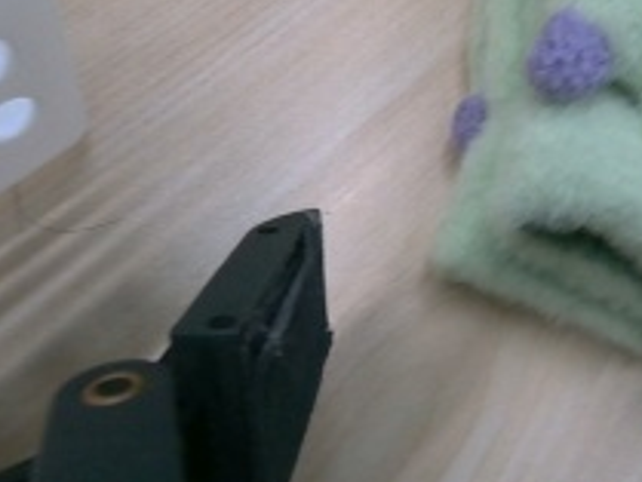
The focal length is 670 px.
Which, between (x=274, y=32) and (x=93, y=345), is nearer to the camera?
(x=93, y=345)

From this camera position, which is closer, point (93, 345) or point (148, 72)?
point (93, 345)

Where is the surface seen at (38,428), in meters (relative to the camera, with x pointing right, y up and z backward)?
(-0.046, -0.031, -0.124)

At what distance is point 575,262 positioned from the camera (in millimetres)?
128

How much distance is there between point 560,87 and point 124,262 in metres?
0.090

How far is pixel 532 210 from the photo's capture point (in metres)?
0.122

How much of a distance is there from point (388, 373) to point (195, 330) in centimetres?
6.9

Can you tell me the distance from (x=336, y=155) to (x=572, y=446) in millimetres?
80

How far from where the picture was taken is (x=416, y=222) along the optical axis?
14.6 centimetres

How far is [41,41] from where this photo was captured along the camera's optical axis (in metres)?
0.112

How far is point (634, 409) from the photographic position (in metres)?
0.134

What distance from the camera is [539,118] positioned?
0.413 ft

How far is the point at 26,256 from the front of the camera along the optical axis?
0.135 meters

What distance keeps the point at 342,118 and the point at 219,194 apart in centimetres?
3.3

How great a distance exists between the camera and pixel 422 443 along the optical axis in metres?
0.128

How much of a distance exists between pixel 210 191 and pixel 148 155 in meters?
0.015

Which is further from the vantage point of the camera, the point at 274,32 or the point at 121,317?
the point at 274,32

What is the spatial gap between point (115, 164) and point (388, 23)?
73mm

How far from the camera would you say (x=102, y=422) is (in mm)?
65

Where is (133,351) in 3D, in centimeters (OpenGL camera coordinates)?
(-3.3, -2.0, -13.0)

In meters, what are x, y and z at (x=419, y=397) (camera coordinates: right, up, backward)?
(0.019, -0.031, -0.131)
